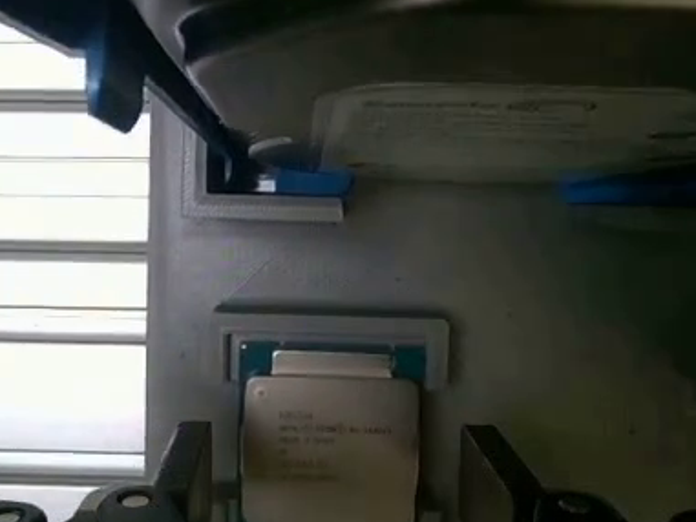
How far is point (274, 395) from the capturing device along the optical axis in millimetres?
172

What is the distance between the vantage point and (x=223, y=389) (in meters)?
0.18

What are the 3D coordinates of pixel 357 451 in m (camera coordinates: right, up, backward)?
(0.002, -0.045, -0.174)

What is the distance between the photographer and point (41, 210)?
185mm

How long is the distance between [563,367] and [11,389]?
0.15 m

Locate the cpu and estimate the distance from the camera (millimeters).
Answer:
(329,437), 173 millimeters

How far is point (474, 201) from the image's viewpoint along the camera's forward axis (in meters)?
0.18

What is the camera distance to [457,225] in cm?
18.4

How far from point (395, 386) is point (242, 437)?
39 millimetres

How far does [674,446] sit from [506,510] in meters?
0.10

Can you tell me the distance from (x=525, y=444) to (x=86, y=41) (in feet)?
0.54

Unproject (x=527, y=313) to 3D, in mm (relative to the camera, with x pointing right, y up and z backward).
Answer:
(45, -13, -187)

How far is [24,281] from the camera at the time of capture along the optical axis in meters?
0.19

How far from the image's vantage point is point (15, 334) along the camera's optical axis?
0.19 metres

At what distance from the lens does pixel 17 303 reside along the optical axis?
0.19 m
